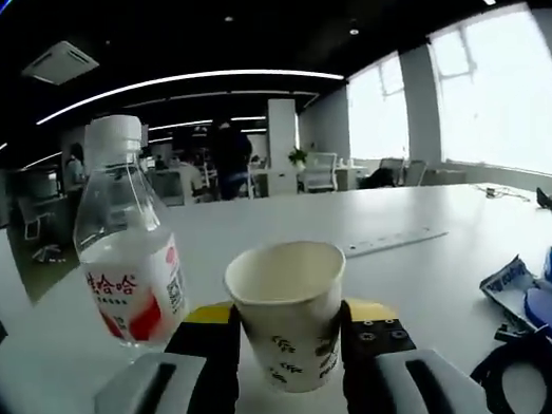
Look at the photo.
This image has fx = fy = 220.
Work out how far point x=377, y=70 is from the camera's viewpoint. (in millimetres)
3057
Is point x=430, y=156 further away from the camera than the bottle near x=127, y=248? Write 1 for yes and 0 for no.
1
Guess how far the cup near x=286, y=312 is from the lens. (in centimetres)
8.1
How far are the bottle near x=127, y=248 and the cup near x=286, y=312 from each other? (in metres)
0.074
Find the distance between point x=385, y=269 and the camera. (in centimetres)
26.7
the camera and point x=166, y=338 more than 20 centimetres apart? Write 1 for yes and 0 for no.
0
